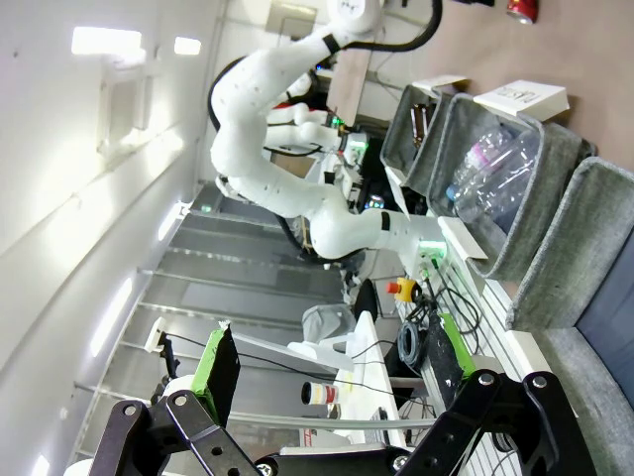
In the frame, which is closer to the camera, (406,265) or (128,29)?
(406,265)

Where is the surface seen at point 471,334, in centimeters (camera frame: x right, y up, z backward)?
(37.4, -21.8, -80.3)

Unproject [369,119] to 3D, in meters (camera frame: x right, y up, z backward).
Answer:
(0.380, 0.885, -2.444)

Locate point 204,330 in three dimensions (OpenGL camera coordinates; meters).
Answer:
(-1.176, -0.906, -3.616)

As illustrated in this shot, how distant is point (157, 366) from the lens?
3.022 meters

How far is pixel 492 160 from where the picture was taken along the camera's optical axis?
19.99 inches

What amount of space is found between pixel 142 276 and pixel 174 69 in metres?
2.375

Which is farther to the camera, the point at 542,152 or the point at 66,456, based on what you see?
the point at 66,456

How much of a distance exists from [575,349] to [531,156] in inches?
10.01

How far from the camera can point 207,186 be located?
5798mm

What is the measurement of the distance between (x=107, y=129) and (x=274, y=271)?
2800mm

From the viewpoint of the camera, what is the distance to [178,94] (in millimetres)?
3855

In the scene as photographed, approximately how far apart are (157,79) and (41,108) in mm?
1810

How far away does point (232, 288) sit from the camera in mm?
4236

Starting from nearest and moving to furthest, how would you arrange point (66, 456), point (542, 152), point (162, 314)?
point (542, 152), point (66, 456), point (162, 314)

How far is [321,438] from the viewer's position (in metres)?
1.128

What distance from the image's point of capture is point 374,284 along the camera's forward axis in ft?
8.477

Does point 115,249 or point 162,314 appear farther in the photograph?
point 162,314

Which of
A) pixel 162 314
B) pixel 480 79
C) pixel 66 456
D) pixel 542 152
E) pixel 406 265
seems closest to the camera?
pixel 542 152

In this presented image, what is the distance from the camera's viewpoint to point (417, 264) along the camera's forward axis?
1.003m

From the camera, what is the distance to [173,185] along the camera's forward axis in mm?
4575

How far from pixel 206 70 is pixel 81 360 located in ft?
13.596

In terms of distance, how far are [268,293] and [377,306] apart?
2.244 meters
